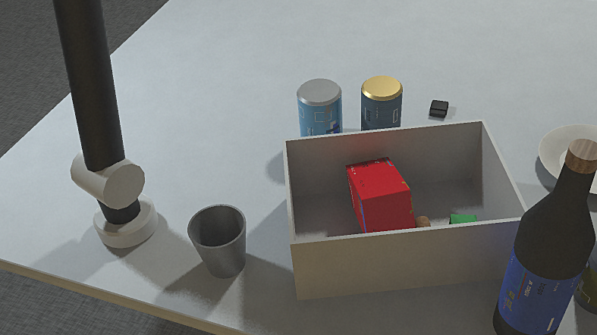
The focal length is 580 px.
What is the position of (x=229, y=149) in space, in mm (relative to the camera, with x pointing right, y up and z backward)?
(-122, 31, -1032)

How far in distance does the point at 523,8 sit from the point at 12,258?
1145 mm

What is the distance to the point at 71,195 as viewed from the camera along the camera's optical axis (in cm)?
97.6

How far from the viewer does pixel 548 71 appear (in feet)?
3.71

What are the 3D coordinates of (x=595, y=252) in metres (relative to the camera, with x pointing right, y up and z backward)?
(0.362, -0.104, -0.701)

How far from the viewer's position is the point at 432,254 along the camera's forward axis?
0.74 meters

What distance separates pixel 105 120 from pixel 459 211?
525 millimetres

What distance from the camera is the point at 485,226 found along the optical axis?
0.71m

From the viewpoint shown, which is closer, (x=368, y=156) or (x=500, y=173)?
(x=500, y=173)

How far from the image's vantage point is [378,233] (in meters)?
0.71

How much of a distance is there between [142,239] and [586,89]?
841 mm

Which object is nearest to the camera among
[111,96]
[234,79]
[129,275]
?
[111,96]

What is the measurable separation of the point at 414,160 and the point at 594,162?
0.38 meters

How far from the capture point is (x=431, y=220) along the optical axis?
874 millimetres

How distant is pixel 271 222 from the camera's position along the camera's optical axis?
2.950 ft

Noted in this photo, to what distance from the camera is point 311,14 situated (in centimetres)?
136.4

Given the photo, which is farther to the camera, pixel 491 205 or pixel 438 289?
pixel 491 205
